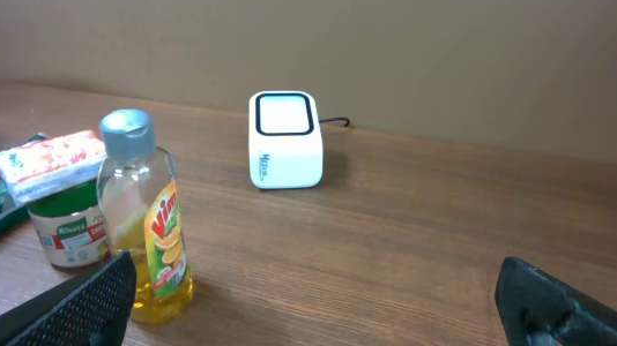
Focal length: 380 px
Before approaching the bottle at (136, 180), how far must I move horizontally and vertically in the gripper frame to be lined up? Left 118mm, down 55mm.
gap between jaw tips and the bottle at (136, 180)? 189mm.
